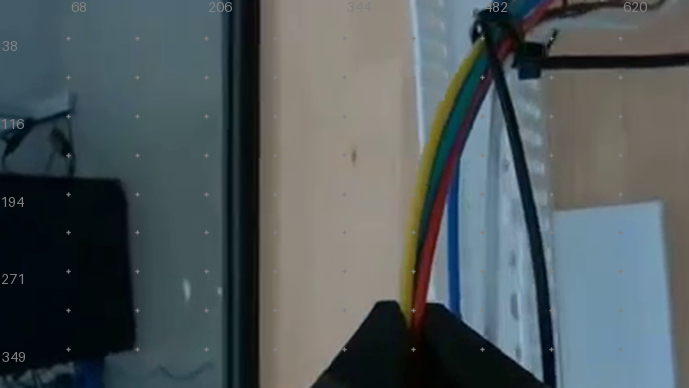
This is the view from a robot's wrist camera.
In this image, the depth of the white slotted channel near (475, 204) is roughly 1.0 feet.
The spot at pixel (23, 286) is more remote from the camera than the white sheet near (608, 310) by 5.0 feet.
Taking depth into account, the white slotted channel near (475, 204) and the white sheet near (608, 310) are 0.3 feet apart.
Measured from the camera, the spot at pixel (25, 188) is 6.0 feet away.
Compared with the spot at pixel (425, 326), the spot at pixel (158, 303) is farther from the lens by 6.1 feet.
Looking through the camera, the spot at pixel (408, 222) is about 1.1 feet away.
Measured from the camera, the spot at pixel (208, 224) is 5.9 feet away.
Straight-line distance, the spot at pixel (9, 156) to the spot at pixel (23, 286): 2.9 feet.
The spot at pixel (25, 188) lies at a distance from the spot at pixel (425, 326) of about 6.6 feet.
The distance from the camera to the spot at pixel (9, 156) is 8.0 feet.
